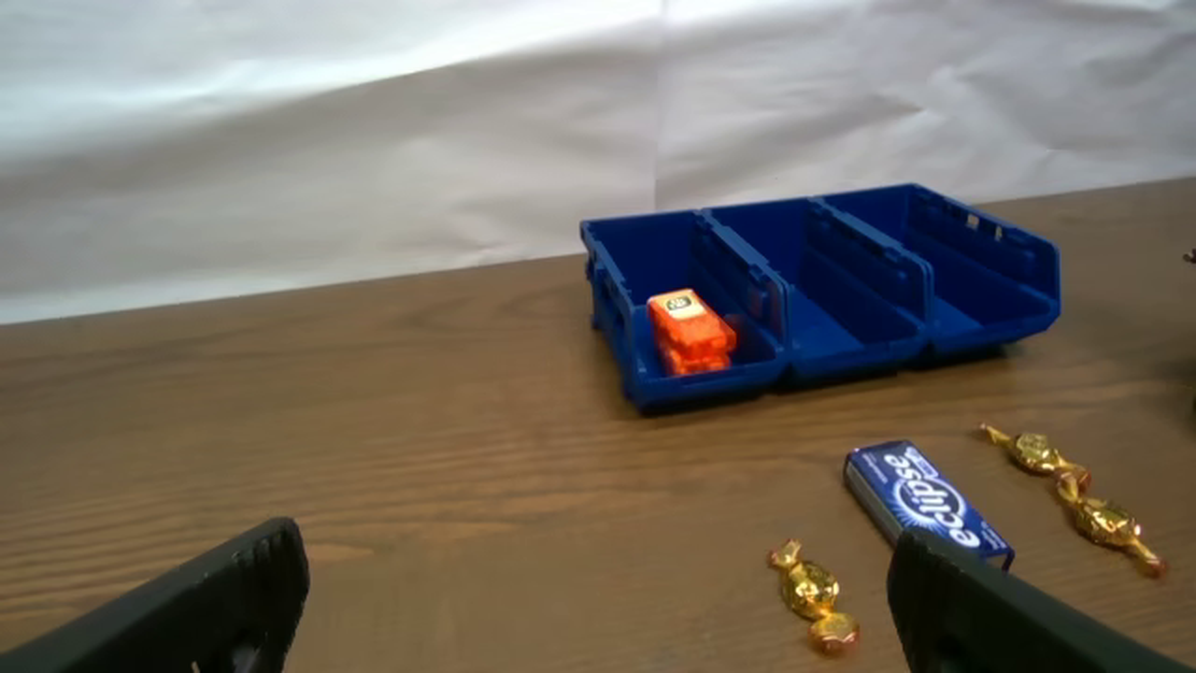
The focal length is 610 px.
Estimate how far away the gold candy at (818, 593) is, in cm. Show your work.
True size ≈ 2.3 cm
Opposite edges: (793, 610), (836, 583)
Size in pixels = √((836 − 793)² + (610 − 583)²) = 51 px
Distance from the camera = focal length × true size ÷ size in pixels = 610 × 2.3 ÷ 51 = 27.5 cm
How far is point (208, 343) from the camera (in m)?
0.509
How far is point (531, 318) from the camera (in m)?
0.518
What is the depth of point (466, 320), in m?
0.524
